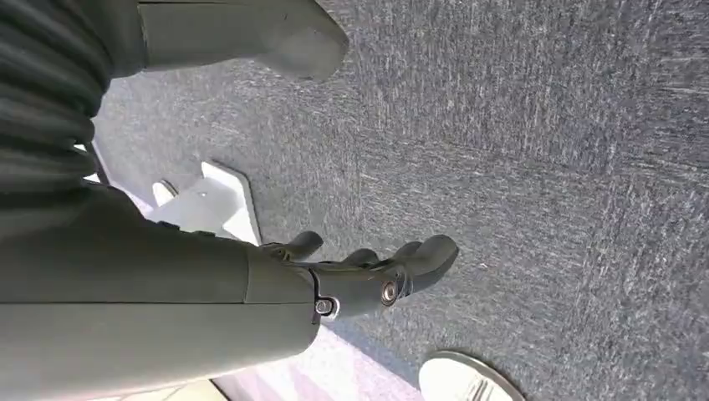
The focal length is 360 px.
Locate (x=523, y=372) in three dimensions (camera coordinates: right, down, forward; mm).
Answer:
(368, 369, 783)

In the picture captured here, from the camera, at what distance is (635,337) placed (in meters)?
0.594

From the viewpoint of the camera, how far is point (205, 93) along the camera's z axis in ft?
3.716

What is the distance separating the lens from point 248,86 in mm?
977

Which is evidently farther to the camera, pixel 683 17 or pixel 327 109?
pixel 327 109

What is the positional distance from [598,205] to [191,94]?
1169 mm

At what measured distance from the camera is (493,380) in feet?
2.721

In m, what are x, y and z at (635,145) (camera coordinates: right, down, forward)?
(0.377, -0.077, 0.481)

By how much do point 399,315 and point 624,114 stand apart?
2.299ft

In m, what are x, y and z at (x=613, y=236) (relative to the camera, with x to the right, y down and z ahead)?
(0.395, 0.052, 0.549)

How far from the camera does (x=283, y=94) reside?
35.36 inches

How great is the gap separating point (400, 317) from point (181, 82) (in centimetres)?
102.1

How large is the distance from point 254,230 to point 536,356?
93.3cm

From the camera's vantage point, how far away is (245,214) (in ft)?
4.111

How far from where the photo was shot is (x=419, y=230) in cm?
79.7

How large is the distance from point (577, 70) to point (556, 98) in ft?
0.143

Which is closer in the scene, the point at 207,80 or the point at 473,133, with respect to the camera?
the point at 473,133

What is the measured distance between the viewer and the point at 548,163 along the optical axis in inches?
22.17

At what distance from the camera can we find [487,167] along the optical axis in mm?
632

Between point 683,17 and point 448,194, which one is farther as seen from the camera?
point 448,194

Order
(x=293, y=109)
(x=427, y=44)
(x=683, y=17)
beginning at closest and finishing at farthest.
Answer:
1. (x=683, y=17)
2. (x=427, y=44)
3. (x=293, y=109)

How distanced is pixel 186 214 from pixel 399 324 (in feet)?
2.549

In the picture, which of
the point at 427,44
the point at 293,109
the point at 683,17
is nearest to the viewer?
the point at 683,17
